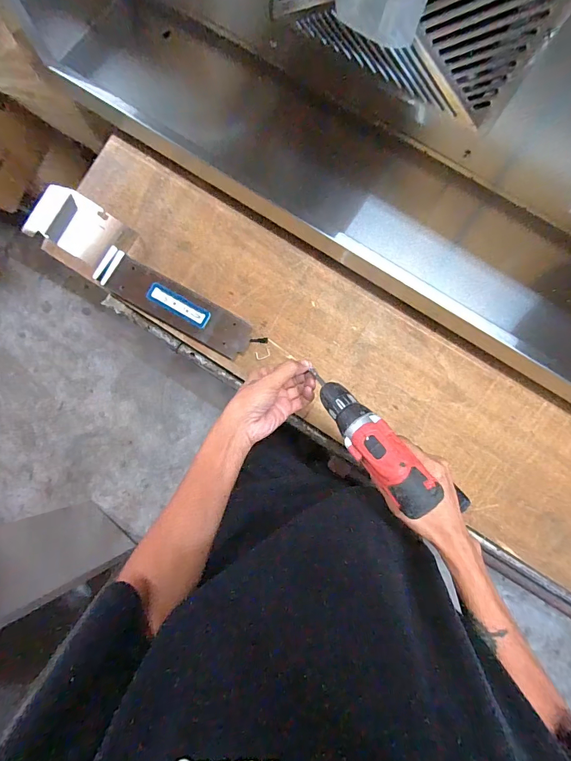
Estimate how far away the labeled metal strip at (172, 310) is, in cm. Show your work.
Edges: (99, 264), (248, 347)
Real size ≈ 31.1 cm
Size in pixels = √((248 − 99)² + (347 − 264)²) = 171 px
Focal length ≈ 360 px
Depth = focal length × real size / size in pixels = 360 × 31.1 / 171 = 65.5 cm
